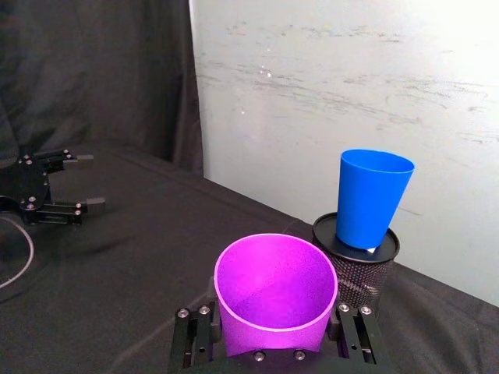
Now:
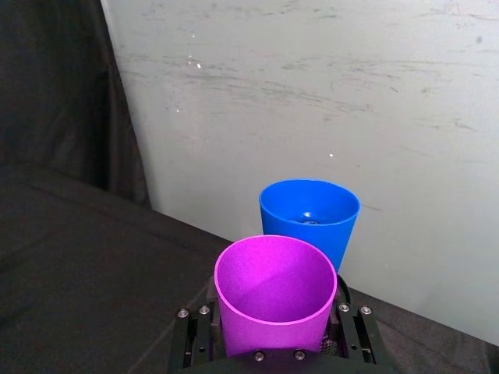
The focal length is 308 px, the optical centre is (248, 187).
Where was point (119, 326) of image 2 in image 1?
[204, 257]
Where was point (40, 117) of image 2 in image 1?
[131, 104]
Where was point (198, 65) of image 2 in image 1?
[268, 75]
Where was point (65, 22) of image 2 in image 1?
[163, 31]
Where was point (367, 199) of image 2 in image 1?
[409, 204]
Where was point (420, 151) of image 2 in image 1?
[463, 162]
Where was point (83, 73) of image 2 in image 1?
[169, 73]
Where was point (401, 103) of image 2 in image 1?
[449, 118]
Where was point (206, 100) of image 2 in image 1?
[270, 105]
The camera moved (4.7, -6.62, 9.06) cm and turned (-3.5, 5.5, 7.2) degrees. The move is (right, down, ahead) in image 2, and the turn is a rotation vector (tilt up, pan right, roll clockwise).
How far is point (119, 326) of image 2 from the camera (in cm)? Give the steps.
In image 1: (204, 257)
Lens distortion: small
With the camera's turn undone = (204, 257) rotated by (3.5, -5.5, -7.2) degrees = (182, 245)
Shift in y = 245 − 326 = -81 px
Pixels from centre = 245 − 187 = 58 px
Depth = (focal length × move down − pixels from centre × move ahead) / shift = (308 × (-6.62) − 58 × 9.06) / (-81) = (-2038.96 − 525.48) / (-81) = -2564.44 / (-81) = 31.7 cm
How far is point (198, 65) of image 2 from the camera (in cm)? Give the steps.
In image 1: (268, 75)
Lens distortion: small
With the camera's turn undone = (268, 75) rotated by (3.5, -5.5, -7.2) degrees = (223, 53)
Shift in x = 223 − 198 = 25 px
Pixels from centre = 223 − 248 = -25 px
Depth = (focal length × move right − pixels from centre × move ahead) / shift = (308 × 4.7 − (-25) × 9.06) / 25 = (1447.6 − (-226.5)) / 25 = 1674.1 / 25 = 67.0 cm
